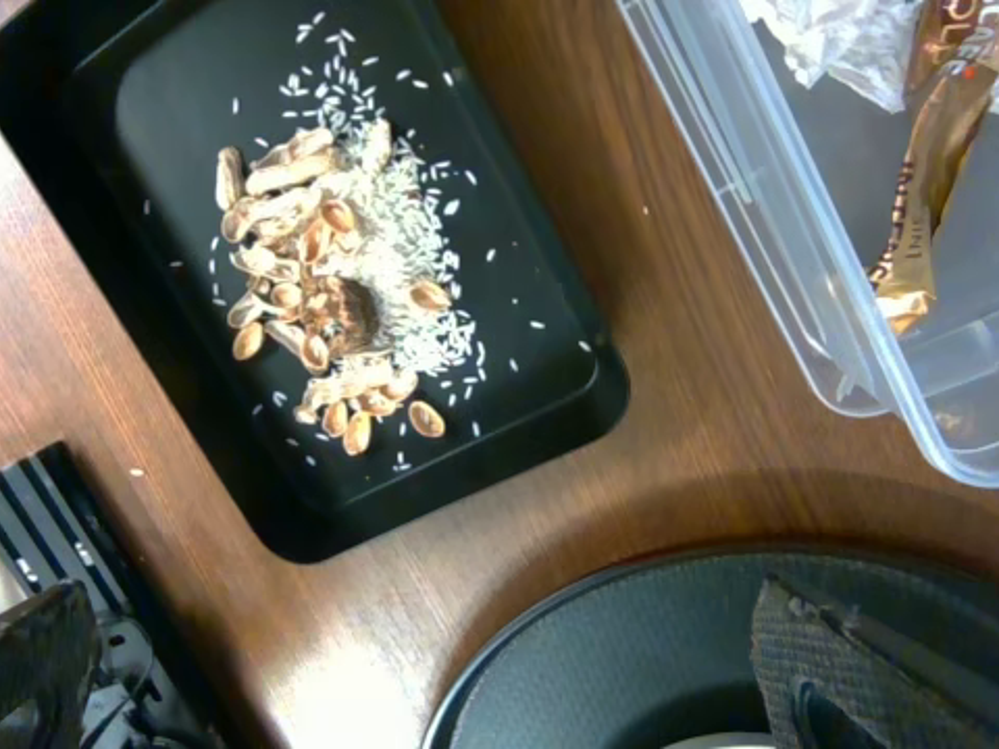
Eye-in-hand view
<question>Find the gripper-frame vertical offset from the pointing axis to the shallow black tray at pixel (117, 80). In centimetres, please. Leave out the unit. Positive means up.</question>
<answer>+5.8</answer>
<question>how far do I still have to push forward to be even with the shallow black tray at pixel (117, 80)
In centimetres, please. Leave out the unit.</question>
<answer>27.1</answer>
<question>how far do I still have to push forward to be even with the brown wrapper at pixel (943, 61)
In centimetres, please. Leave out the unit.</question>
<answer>18.7</answer>
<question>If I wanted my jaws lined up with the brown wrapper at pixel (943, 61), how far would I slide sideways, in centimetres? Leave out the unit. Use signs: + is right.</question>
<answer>+17.9</answer>
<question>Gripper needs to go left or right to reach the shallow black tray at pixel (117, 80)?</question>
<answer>left</answer>
